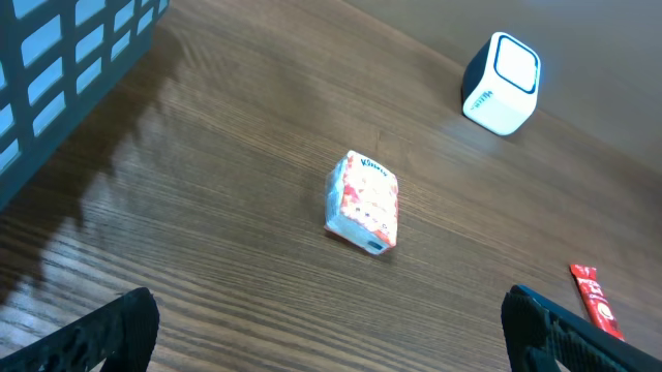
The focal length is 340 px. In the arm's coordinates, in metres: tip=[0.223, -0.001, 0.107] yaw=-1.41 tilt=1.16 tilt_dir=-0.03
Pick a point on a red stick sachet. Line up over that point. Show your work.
Red stick sachet: pixel (584, 273)
Going straight down, the gripper lands: below the picture
Offset right in the picture ≈ 0.358 m
Offset up in the picture ≈ 0.119 m
Picture right, in the arm's axes = (cos(yaw), sin(yaw)) = (cos(-1.41), sin(-1.41)) = (0.160, -0.987)
Picture up, in the arm's axes = (-sin(yaw), cos(yaw)) = (0.987, 0.160)
Move = offset right · picture right + offset up · picture up = 0.358 · (0.160, -0.987) + 0.119 · (0.987, 0.160) = (0.175, -0.334) m
Goal = tip + move = (0.223, -0.001) + (0.175, -0.334) = (0.398, -0.335) m
Length of the move = √(0.175² + (-0.334)²) = 0.377 m
Lined up before moving (within 0.02 m)? 0.377 ≥ 0.02, so no
